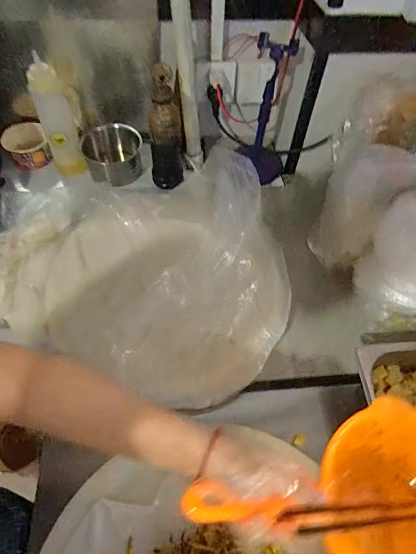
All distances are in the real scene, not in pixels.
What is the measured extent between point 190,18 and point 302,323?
0.638m

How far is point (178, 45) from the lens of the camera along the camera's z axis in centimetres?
85.5

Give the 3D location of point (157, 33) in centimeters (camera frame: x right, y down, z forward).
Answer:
(-10.7, -51.6, 83.0)

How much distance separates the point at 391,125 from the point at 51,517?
2.730 ft

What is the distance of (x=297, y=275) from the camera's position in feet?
2.727

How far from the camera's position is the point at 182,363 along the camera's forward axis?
0.594 meters

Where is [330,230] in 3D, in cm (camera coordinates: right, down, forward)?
(23.5, -8.9, 74.9)

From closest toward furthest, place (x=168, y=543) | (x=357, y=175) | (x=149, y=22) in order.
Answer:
1. (x=168, y=543)
2. (x=357, y=175)
3. (x=149, y=22)

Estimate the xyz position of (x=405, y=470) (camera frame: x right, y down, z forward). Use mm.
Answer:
(239, 234, 473)

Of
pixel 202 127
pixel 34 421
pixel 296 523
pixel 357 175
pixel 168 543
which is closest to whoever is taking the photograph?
pixel 296 523

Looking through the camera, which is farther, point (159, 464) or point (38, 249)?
point (38, 249)

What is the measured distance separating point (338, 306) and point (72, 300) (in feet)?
1.559

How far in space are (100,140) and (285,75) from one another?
42.5 centimetres

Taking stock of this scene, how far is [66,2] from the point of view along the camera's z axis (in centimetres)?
73.6

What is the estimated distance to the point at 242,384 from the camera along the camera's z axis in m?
0.614

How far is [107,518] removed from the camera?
0.533 metres

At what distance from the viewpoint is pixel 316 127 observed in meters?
0.816

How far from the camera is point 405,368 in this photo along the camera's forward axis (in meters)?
0.652

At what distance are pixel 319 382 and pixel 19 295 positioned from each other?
0.541 meters

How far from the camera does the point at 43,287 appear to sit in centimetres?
70.0

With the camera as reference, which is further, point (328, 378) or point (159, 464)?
point (328, 378)

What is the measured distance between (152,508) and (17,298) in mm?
404

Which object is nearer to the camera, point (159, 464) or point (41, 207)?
point (159, 464)
